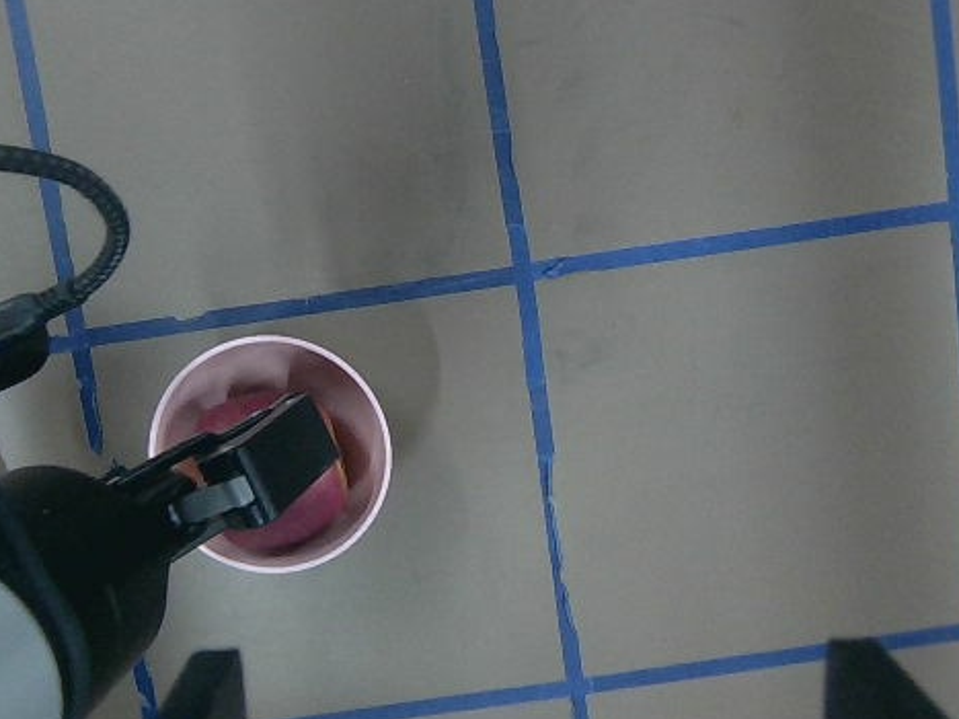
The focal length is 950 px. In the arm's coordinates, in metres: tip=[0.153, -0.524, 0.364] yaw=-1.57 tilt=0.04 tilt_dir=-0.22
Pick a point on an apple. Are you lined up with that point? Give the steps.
Apple: pixel (327, 500)
Going straight down, the gripper lands at: (481, 386)
Offset right in the image ≈ -0.082 m
Offset up in the image ≈ -0.055 m
Image right, in the arm's axes = (cos(yaw), sin(yaw)) = (cos(-1.57), sin(-1.57)) = (0.001, -1.000)
Image up, in the arm's axes = (-sin(yaw), cos(yaw)) = (1.000, 0.001)
Move = offset right * image right + offset up * image up = -0.082 * (0.001, -1.000) + (-0.055) * (1.000, 0.001) = (-0.055, 0.082) m
Goal = tip + move = (0.153, -0.524) + (-0.055, 0.082) = (0.098, -0.442) m
Length of the move = sqrt((-0.055)^2 + 0.082^2) = 0.099 m
Lined up (within 0.02 m)? 0.099 >= 0.02, so no
